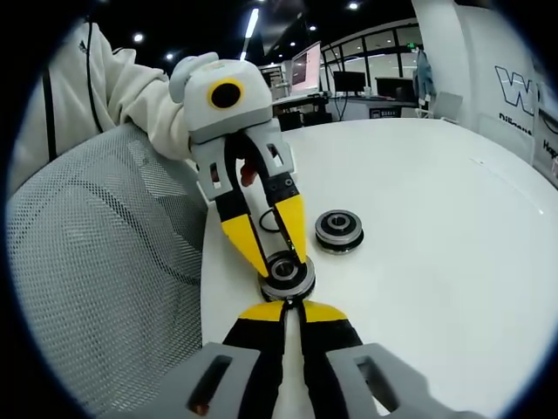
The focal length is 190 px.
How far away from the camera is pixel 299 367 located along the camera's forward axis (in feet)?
0.279

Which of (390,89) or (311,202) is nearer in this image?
(311,202)

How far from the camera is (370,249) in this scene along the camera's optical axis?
5.95 inches

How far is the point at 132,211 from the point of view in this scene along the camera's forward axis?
0.487 ft

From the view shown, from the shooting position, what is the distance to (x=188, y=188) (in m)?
0.284

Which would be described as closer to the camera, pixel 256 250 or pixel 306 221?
pixel 256 250

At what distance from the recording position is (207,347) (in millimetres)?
51

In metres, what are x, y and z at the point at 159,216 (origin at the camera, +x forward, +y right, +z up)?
(0.197, -0.165, -0.002)

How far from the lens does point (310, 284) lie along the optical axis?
119 mm

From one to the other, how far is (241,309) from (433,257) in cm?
17.0

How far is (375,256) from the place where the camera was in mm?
144

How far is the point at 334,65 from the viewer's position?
3404mm

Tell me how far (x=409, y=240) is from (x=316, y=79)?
2.343ft

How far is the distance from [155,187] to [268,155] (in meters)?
0.179

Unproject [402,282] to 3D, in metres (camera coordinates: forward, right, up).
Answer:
(0.117, 0.090, -0.053)

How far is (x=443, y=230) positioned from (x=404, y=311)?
108 millimetres

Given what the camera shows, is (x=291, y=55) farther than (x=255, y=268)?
Yes

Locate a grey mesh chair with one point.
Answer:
[95,262]
